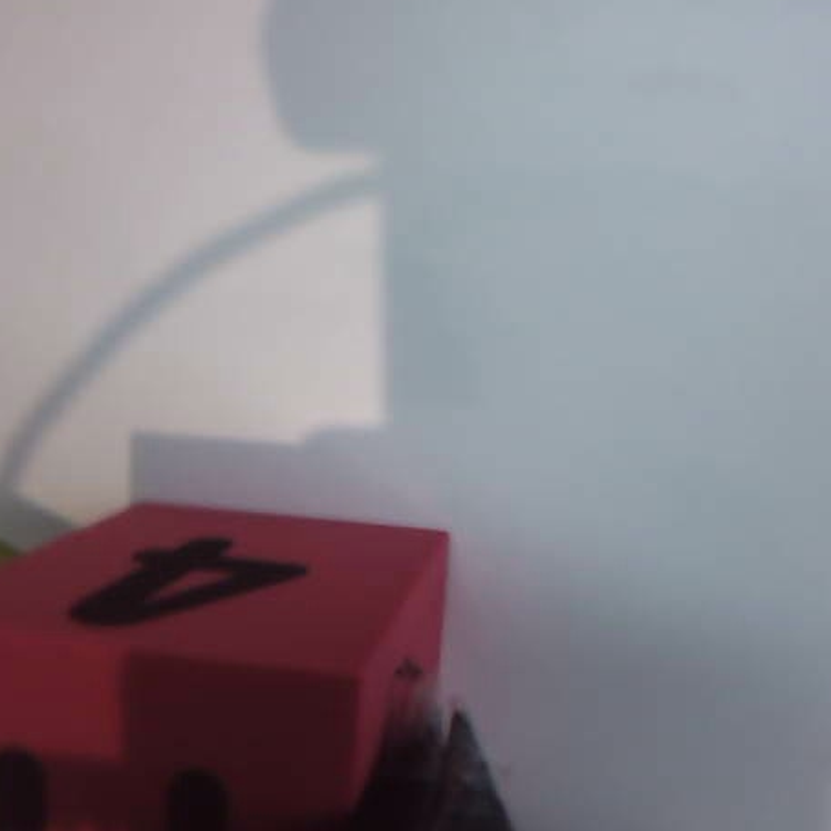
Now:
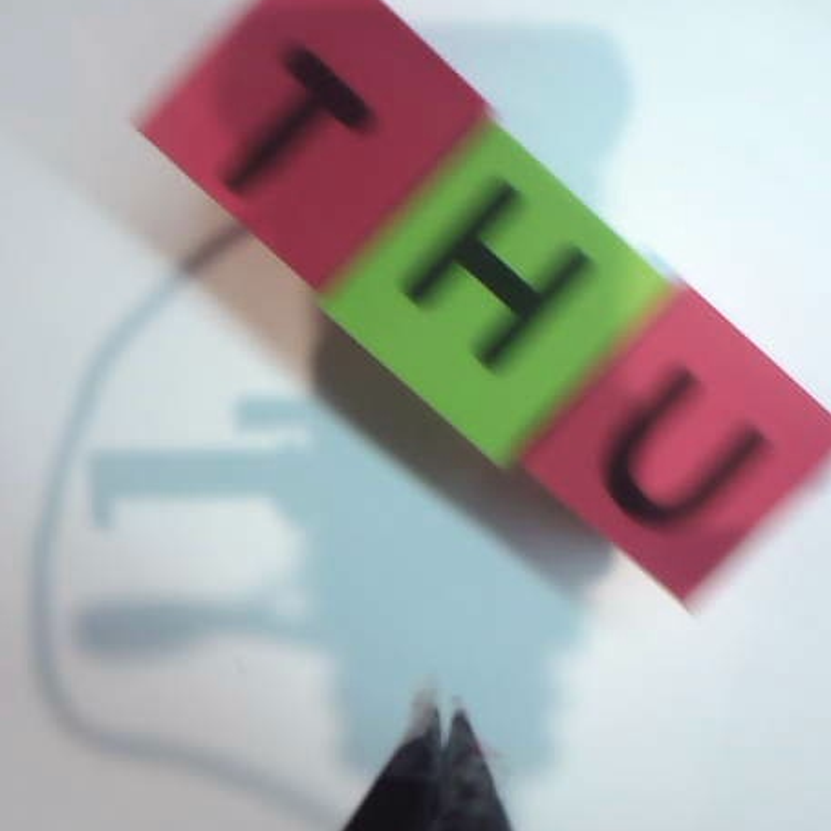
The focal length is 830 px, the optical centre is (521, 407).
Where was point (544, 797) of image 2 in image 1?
out of view
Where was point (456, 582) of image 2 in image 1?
out of view
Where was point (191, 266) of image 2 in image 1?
out of view
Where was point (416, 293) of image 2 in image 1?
out of view
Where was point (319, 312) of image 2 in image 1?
out of view
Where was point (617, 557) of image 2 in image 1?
out of view
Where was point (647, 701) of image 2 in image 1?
out of view
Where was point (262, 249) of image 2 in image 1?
out of view
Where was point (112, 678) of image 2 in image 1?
out of view
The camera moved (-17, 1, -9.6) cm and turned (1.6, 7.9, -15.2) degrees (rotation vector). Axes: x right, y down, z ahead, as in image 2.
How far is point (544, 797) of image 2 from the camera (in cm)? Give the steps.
In image 1: out of view, so can't triangulate
Estimated depth ≈ 23.1 cm
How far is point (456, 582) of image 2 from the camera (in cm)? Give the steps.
In image 1: out of view, so can't triangulate
Estimated depth ≈ 22.4 cm
